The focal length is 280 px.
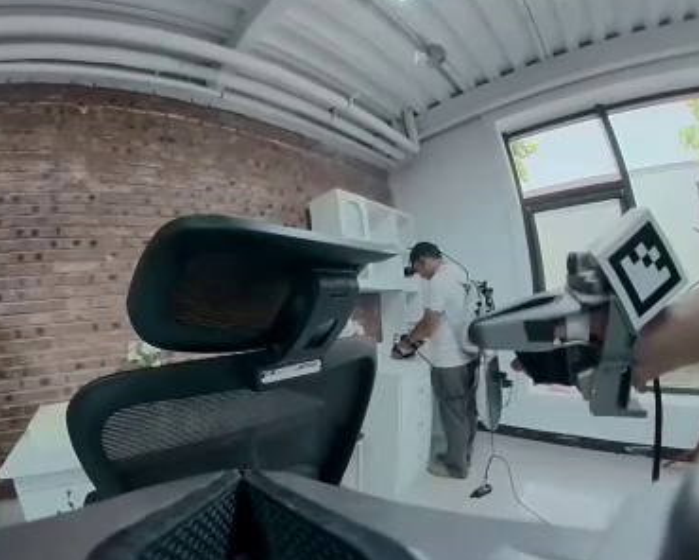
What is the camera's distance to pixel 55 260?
866mm

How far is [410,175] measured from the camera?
10.065 feet

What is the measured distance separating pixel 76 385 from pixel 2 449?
1.634ft

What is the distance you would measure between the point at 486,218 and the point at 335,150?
144.8 cm

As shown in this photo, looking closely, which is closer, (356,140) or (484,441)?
(484,441)

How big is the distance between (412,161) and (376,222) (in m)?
1.06

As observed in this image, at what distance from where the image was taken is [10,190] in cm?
72.2

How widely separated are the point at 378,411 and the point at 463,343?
0.67 metres

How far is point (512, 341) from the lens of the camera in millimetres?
250

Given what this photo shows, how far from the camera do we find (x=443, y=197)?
2874 mm

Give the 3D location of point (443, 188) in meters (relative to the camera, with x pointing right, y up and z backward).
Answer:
(0.913, 0.876, -2.874)

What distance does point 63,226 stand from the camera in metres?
0.92

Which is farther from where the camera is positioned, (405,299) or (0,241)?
(405,299)

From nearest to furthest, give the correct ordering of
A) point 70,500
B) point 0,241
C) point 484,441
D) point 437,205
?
point 70,500, point 0,241, point 484,441, point 437,205

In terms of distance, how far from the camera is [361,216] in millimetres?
2159

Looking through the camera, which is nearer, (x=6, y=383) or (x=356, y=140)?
(x=6, y=383)

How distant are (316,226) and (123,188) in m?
1.31

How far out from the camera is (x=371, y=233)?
2.39m

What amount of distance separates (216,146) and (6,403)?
74.59 inches

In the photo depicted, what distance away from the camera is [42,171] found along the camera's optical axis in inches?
33.71

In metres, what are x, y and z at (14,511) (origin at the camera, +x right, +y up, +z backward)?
(-1.370, -0.989, -0.390)

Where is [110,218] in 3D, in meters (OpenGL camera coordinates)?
(-1.151, 0.371, -1.106)

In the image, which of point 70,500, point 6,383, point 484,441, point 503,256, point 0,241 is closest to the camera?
point 70,500
